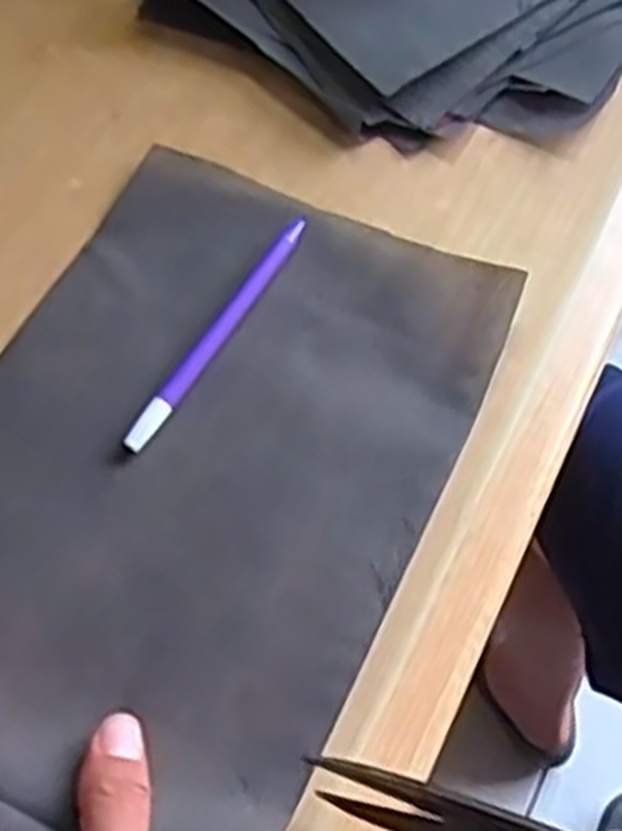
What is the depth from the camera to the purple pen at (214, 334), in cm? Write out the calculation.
Edges: (305, 220), (124, 455)
True size parallel to the image plane: about 13.2 cm
Apparent size = sqrt((305 - 124)^2 + (455 - 220)^2) = 297 px
Focal length: about 1040 px
Depth = focal length * true size / apparent size = 1040 * 13.2 / 297 = 46.2 cm
